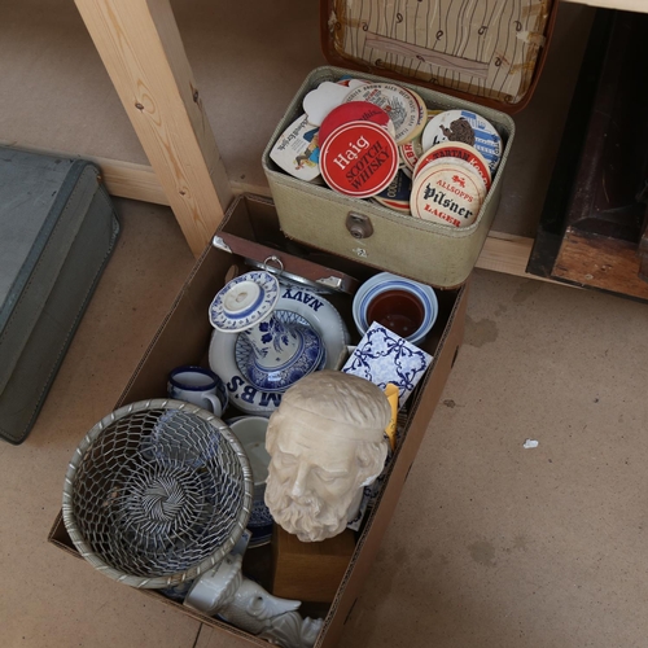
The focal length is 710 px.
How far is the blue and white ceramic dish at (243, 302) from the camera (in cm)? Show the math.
Opposite edges: (209, 323), (278, 282)
Actual size: about 10.8 cm
Size in pixels = sqrt((278 - 209)^2 + (323 - 282)^2) = 80 px
Depth = focal length * actual size / size in pixels = 710 * 10.8 / 80 = 95.9 cm
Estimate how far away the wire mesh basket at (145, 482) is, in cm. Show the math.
Opposite edges: (63, 493), (252, 493)
Actual size: about 24.6 cm
Size in pixels = 252 - 63 = 189 px
Depth = focal length * actual size / size in pixels = 710 * 24.6 / 189 = 92.4 cm
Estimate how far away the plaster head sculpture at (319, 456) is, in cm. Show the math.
Opposite edges: (326, 370), (326, 539)
Actual size: about 16.7 cm
Size in pixels = 539 - 370 = 169 px
Depth = focal length * actual size / size in pixels = 710 * 16.7 / 169 = 70.2 cm
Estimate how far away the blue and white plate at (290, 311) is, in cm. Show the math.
Opposite edges: (223, 384), (336, 310)
Actual size: about 20.5 cm
Size in pixels = sqrt((336 - 223)^2 + (384 - 310)^2) = 135 px
Depth = focal length * actual size / size in pixels = 710 * 20.5 / 135 = 107.8 cm
